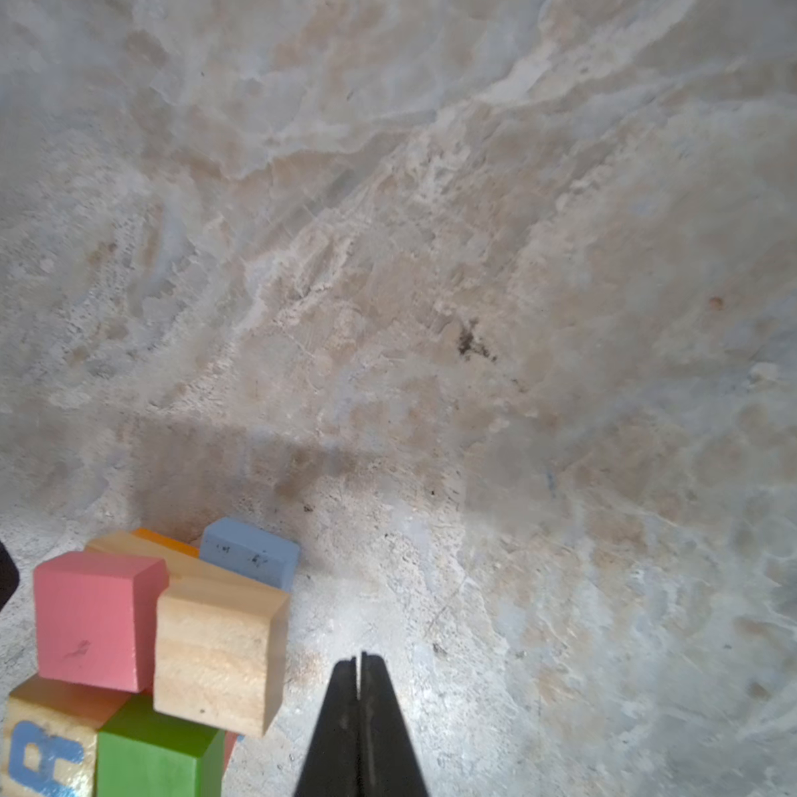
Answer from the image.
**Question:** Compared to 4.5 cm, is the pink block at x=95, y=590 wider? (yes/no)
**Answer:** No

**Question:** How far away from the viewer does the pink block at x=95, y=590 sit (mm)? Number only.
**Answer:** 116

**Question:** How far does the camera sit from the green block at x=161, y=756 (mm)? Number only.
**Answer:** 115

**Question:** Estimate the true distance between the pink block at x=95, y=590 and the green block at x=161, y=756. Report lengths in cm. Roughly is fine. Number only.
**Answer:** 4

